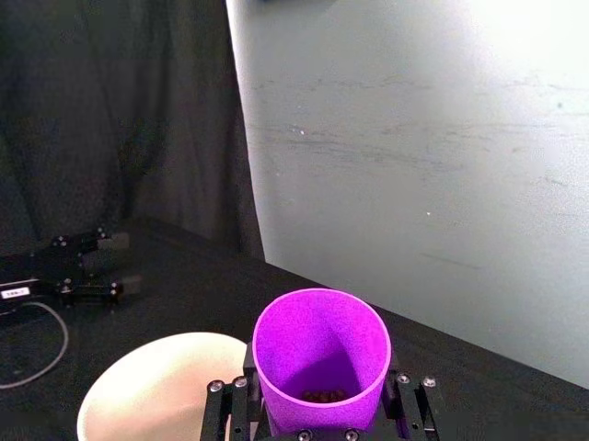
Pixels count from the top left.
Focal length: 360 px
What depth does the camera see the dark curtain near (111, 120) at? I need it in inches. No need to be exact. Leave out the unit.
32

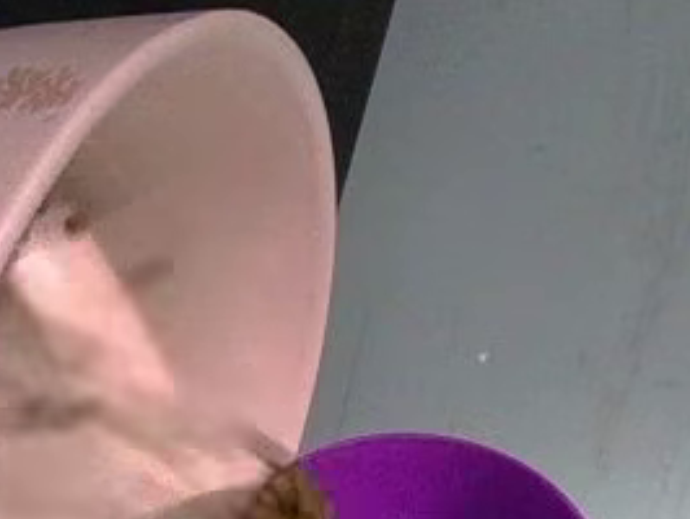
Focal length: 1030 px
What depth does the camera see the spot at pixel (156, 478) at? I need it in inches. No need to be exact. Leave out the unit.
9

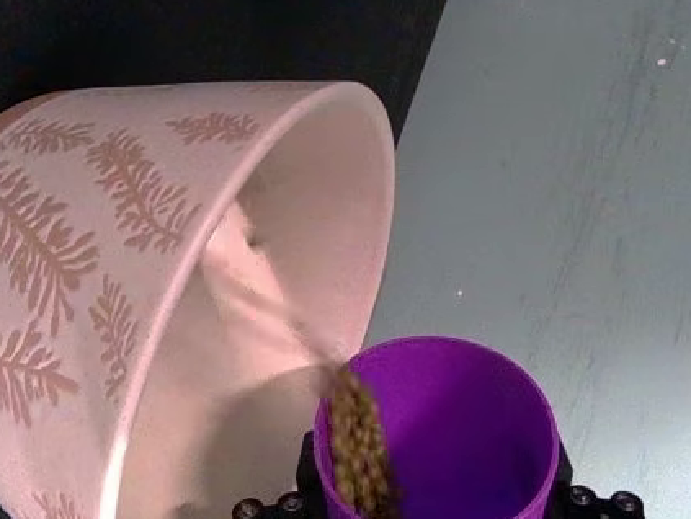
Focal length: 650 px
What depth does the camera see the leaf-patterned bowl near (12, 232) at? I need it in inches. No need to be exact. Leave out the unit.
5

